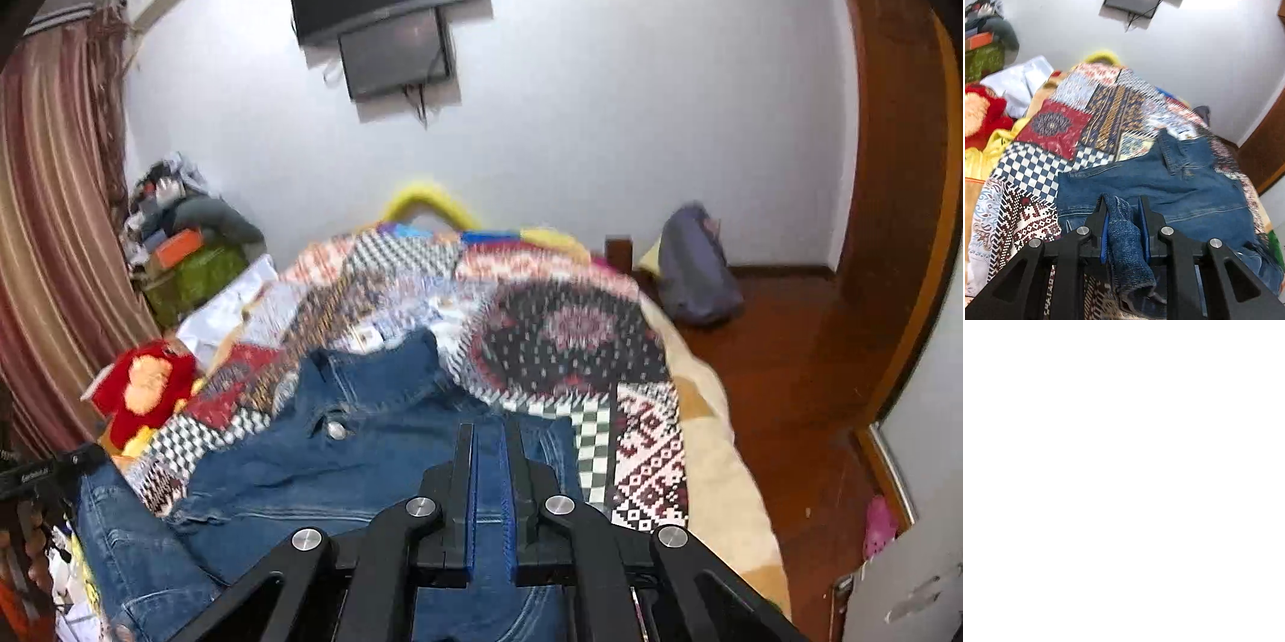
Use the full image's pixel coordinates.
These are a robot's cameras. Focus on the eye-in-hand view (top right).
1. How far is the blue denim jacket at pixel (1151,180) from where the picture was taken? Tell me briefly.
I'd say 323 mm.
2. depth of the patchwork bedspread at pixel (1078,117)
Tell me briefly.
Roughly 443 mm from the viewpoint.
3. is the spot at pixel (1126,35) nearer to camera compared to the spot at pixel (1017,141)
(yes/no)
No
